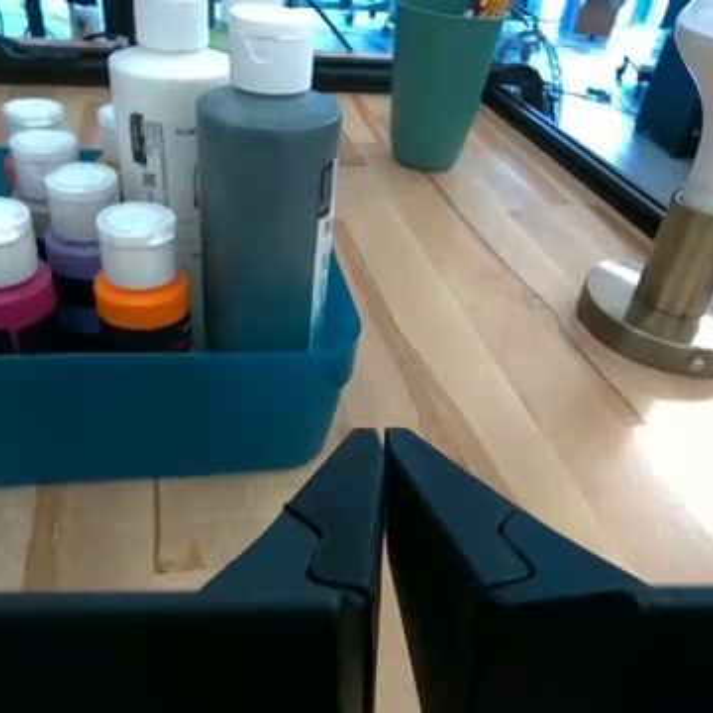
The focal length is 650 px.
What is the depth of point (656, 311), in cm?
36.1
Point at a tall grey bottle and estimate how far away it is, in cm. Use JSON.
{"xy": [268, 125], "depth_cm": 20.3}
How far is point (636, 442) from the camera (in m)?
0.30
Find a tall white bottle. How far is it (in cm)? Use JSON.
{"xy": [167, 70], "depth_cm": 23.3}
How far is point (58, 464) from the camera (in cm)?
24.3
